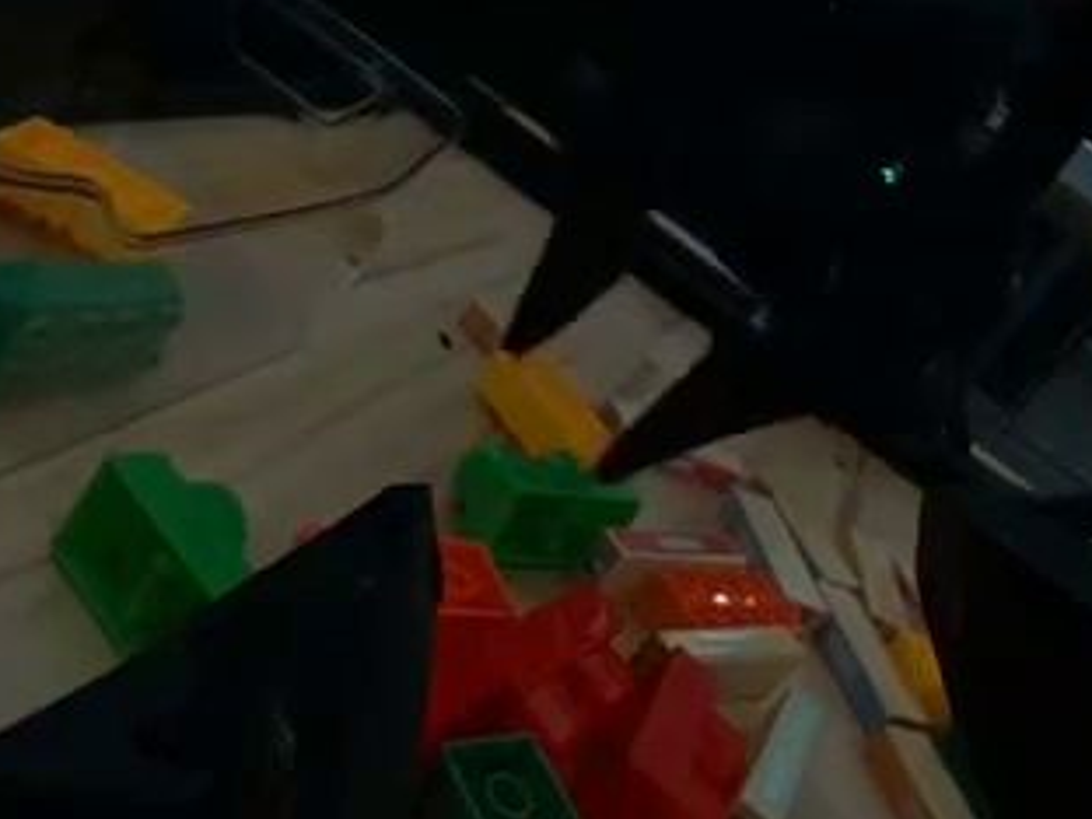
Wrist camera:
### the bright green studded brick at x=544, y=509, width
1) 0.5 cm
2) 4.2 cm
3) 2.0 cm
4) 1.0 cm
2

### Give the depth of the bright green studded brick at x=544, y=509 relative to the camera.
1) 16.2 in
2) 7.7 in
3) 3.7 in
1

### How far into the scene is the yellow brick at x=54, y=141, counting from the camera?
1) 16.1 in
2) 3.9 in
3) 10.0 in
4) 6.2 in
1

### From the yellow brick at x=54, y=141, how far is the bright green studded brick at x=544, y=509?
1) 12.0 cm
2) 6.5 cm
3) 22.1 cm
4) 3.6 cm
3

